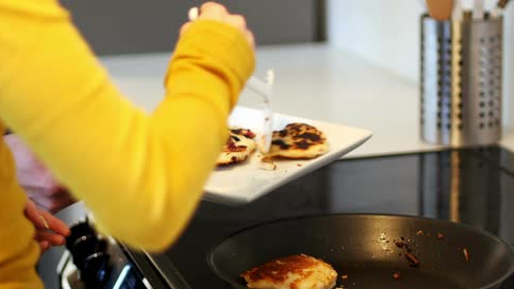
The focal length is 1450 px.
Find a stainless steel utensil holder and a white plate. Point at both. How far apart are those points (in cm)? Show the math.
Stainless steel utensil holder: at (461, 80), depth ≈ 211.5 cm
White plate: at (285, 170), depth ≈ 172.6 cm
Difference in the image plane ≈ 30.8 cm
Depth difference = 211.5 − 172.6 = 38.9 cm
Total distance = √(difference in the image plane² + depth difference²) = √(30.8² + 38.9²) = 49.6 cm
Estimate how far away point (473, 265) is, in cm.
163.3
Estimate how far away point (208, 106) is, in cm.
133.7
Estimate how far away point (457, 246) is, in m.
1.663
